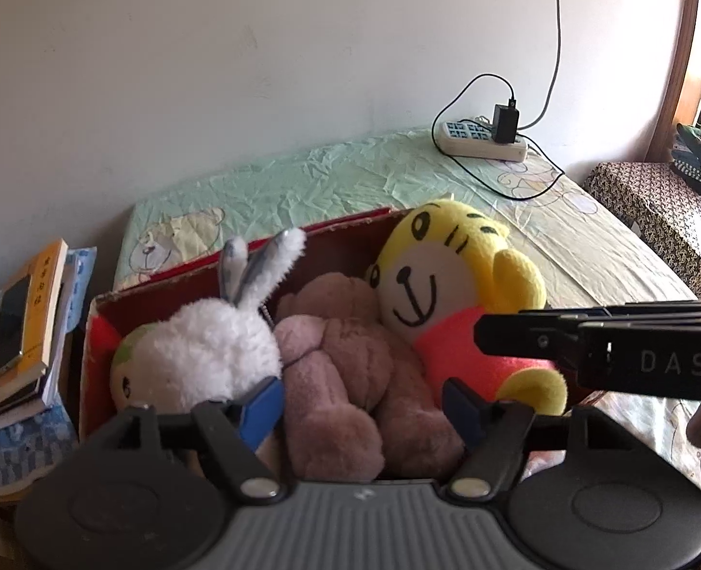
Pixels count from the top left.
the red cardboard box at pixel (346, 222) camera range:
0.257 m
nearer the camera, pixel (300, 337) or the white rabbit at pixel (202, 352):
the white rabbit at pixel (202, 352)
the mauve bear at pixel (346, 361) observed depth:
0.182 m
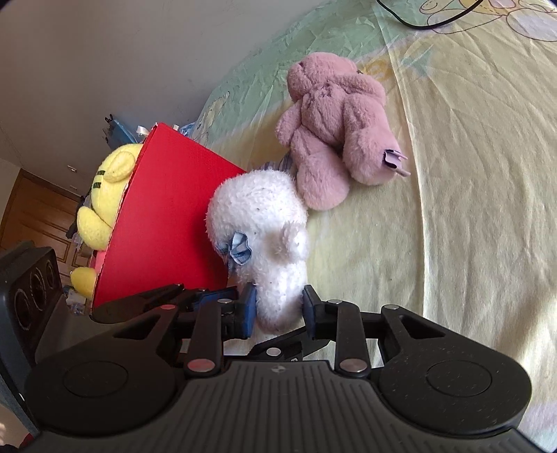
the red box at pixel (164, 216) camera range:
0.223 m
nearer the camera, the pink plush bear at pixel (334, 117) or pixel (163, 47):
the pink plush bear at pixel (334, 117)
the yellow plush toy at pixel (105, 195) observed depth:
0.196 m
